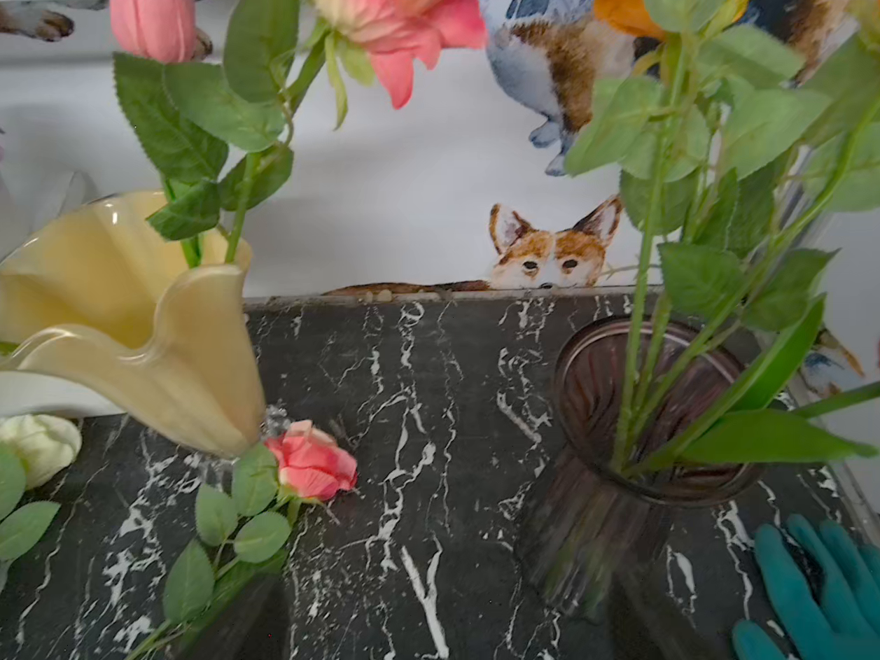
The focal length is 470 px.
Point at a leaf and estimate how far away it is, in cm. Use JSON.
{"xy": [261, 29], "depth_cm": 16.3}
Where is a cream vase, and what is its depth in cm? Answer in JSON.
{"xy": [130, 324], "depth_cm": 33.5}
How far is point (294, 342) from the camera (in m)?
0.528
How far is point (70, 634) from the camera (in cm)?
35.9
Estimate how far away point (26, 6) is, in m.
0.380
